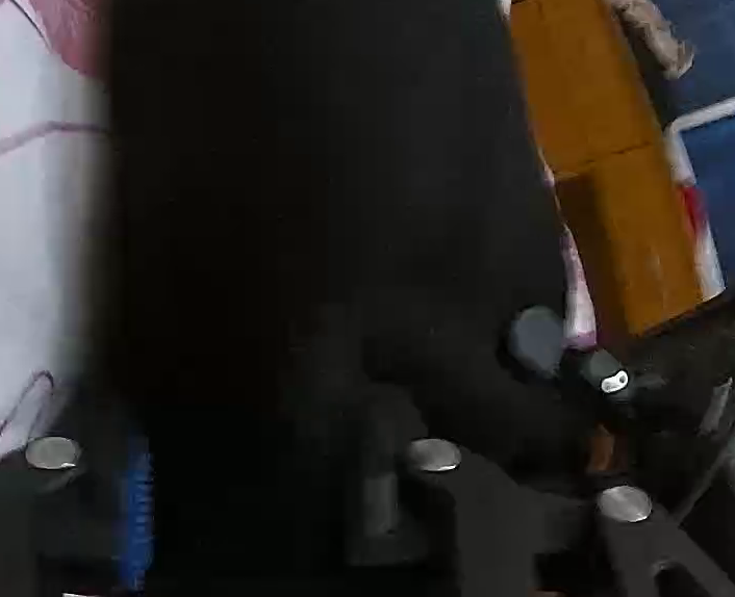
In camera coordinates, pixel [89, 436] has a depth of 85 mm.
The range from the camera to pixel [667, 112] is 1865 mm.
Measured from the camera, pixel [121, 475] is 80 mm away.
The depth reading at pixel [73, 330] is 93 mm.
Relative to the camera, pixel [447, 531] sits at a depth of 76 mm.
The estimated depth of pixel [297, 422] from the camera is 98 mm.
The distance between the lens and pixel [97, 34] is 98 mm.
